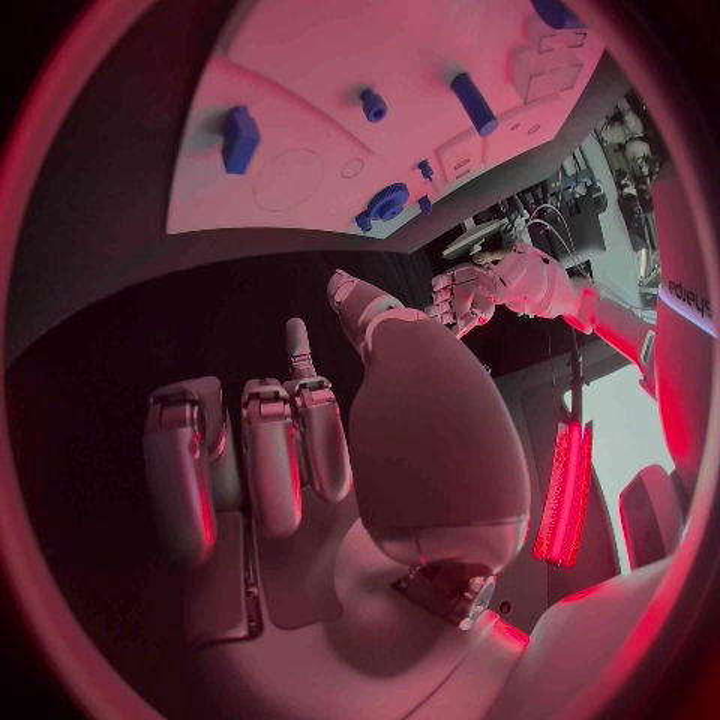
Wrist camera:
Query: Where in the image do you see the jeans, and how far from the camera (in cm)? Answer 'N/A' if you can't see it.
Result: N/A
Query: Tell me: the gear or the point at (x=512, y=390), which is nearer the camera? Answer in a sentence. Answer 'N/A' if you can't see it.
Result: Between the gear and the point at (x=512, y=390), the one more in the foreground is the gear.
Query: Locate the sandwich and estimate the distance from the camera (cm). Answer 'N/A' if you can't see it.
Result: N/A
